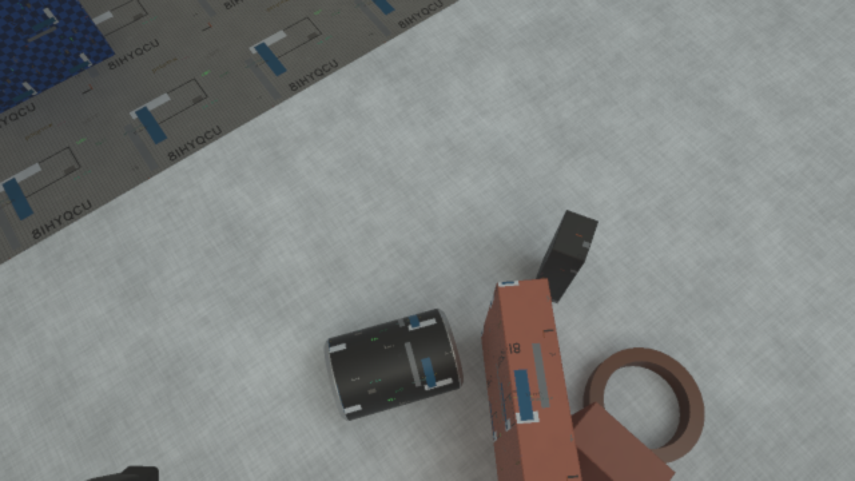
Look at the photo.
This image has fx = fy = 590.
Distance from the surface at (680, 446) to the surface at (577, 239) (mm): 204
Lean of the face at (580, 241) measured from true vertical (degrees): 90
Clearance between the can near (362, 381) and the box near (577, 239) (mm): 94
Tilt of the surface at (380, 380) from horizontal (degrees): 28
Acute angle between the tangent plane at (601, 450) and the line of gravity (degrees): 90
